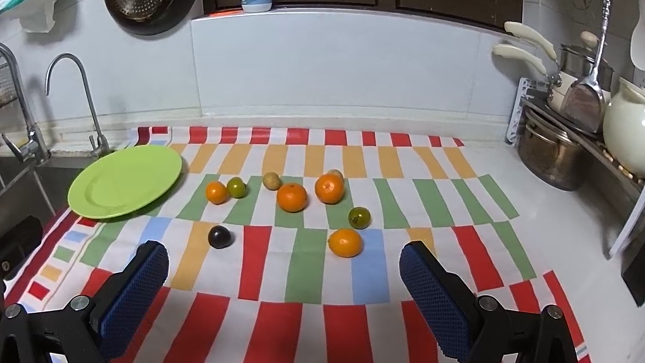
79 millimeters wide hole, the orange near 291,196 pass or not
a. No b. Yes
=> b
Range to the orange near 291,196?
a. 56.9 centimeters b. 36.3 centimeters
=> b
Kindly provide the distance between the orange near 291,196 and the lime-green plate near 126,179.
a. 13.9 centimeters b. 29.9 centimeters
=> b
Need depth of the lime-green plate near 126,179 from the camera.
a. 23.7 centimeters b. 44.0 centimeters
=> b
